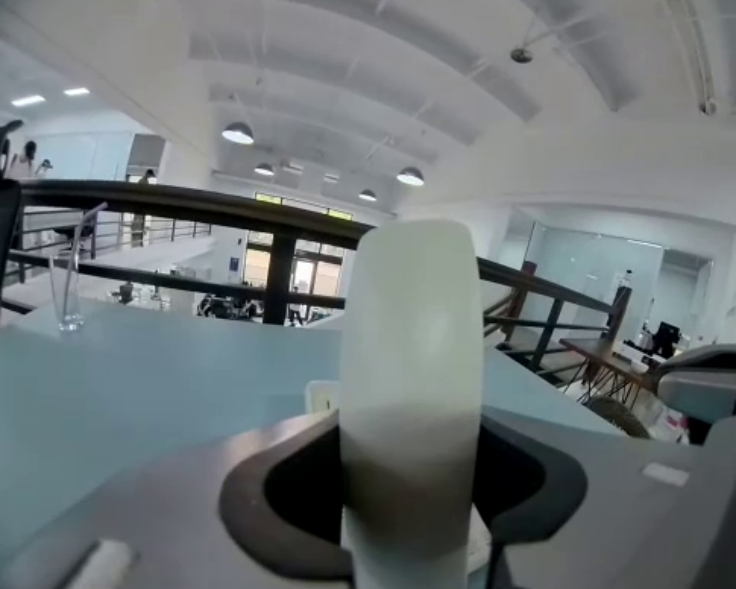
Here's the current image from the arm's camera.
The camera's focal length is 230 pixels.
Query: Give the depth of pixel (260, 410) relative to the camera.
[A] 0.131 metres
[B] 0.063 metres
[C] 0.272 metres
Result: [C] 0.272 metres
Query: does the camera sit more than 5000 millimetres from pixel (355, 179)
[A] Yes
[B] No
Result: [A] Yes
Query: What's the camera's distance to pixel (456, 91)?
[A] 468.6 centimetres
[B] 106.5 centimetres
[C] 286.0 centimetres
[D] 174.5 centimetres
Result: [C] 286.0 centimetres
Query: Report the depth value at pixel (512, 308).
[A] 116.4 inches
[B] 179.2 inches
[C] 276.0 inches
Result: [A] 116.4 inches
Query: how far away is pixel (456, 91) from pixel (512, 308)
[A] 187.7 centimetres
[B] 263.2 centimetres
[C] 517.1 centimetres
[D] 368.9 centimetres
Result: [D] 368.9 centimetres
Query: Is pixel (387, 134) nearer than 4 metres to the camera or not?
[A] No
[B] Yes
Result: [A] No
